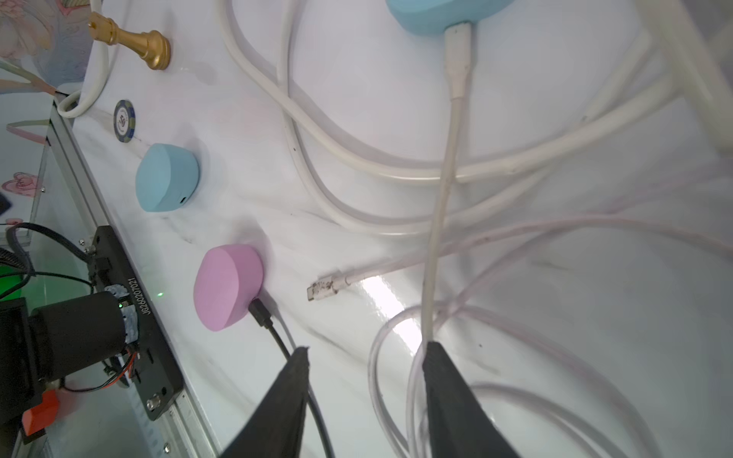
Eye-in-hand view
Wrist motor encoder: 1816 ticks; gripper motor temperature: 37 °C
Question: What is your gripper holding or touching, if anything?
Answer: A white cable

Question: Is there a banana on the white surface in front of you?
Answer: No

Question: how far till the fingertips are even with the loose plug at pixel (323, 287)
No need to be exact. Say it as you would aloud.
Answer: Two inches

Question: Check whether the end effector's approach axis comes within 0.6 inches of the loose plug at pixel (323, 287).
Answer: No

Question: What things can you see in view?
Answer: Cables, a gold chess piece, a poker chip, blue and pink blocks, a black motor-like device

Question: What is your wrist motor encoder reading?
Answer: My wrist motor encoder reads 1816 ticks.

